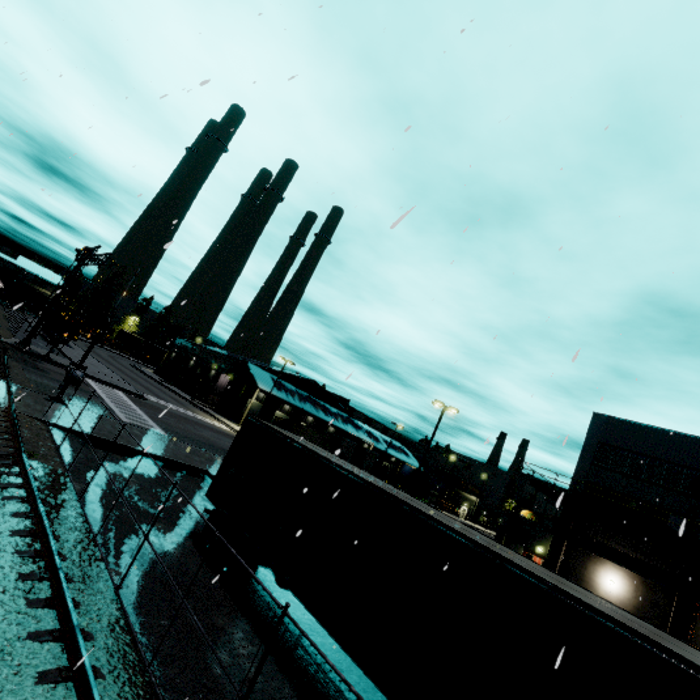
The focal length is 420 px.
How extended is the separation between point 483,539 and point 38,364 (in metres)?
33.4

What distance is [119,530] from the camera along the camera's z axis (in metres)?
10.7

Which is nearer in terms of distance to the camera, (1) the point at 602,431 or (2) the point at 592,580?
(2) the point at 592,580

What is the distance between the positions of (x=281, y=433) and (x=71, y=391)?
66.5 ft

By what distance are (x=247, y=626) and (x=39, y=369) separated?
27.0 m

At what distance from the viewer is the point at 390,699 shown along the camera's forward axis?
22.6ft

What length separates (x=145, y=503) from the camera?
47.1 feet

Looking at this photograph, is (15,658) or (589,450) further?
(589,450)

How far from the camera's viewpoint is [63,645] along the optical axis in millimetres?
6102

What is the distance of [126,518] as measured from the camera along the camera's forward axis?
12.0 meters

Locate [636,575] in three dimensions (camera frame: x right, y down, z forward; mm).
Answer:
(19669, 15397, 27824)

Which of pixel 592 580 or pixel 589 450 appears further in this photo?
pixel 589 450

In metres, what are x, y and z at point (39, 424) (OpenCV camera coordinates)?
(-11.37, 2.75, 16.16)

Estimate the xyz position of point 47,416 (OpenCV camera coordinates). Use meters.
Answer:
(-11.90, 2.65, 17.34)

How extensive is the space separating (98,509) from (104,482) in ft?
9.11

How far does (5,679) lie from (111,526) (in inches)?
230

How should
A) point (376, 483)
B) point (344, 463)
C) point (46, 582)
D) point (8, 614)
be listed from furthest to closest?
point (344, 463)
point (376, 483)
point (46, 582)
point (8, 614)

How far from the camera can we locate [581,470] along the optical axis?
107ft

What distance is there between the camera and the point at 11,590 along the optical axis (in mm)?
6719

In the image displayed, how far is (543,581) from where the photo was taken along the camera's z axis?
20.2 feet

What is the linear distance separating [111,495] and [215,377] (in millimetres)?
52085

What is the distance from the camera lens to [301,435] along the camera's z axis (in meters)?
57.2

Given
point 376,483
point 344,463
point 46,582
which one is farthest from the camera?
point 344,463
